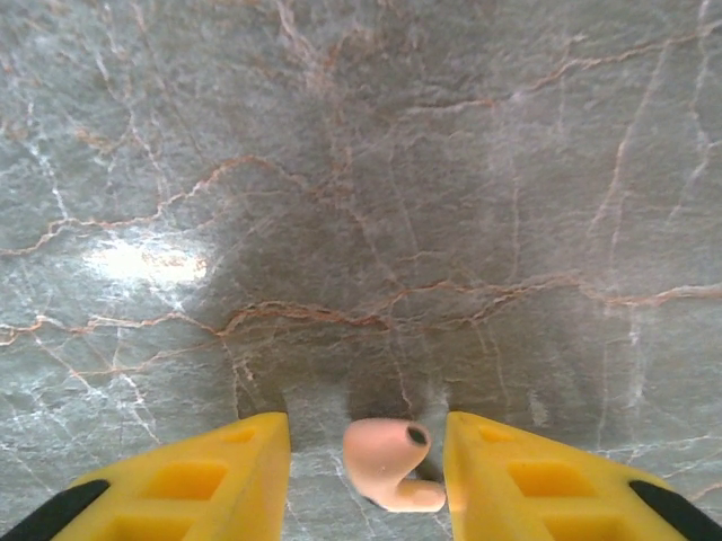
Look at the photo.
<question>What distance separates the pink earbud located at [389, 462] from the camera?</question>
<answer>approximately 3.1 in</answer>
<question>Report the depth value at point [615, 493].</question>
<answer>approximately 2.4 in</answer>
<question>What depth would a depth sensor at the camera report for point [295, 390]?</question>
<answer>approximately 3.4 in</answer>
